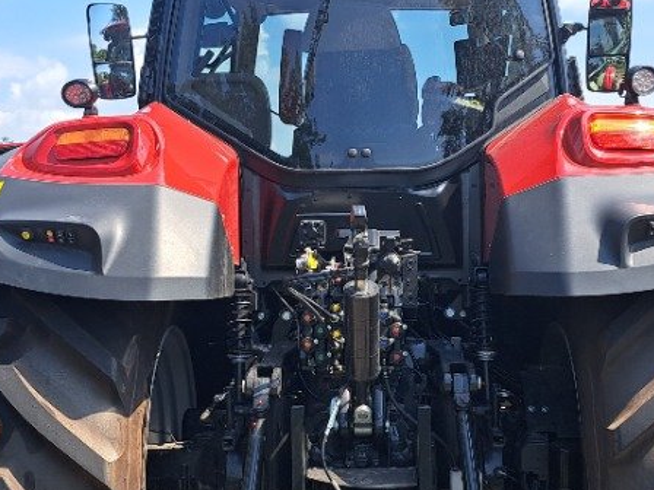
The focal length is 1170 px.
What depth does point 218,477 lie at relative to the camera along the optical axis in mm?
3053

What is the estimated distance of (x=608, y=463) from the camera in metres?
2.57

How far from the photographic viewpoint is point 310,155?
3655mm

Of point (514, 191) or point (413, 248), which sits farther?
point (413, 248)

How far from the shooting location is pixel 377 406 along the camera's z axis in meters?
2.98

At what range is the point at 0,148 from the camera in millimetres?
9743

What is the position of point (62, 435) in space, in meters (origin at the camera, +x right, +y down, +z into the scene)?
(-0.58, 0.42, 2.54)

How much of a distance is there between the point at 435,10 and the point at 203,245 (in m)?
1.42

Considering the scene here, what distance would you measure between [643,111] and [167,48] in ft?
5.57

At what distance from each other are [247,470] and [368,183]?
1123 millimetres

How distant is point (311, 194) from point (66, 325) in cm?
116

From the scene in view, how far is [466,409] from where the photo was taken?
2.93 m

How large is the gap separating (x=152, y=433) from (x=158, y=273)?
2.26 feet

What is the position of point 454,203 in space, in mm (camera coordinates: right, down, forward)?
(398, -128, 3659)

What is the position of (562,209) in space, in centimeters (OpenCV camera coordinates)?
(53, -8, 266)

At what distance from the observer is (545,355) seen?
3.36m

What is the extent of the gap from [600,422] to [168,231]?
107 cm

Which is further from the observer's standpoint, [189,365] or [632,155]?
[189,365]

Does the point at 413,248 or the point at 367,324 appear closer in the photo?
the point at 367,324

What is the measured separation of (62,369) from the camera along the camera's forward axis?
8.67 feet

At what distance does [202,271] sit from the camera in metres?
2.72
